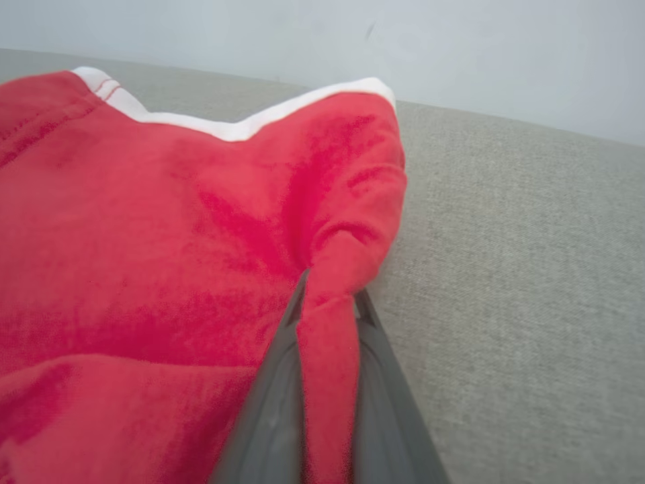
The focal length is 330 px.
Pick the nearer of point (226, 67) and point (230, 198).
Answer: point (230, 198)
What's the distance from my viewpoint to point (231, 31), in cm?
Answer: 42.0 centimeters
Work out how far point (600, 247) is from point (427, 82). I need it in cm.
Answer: 29.7 centimeters
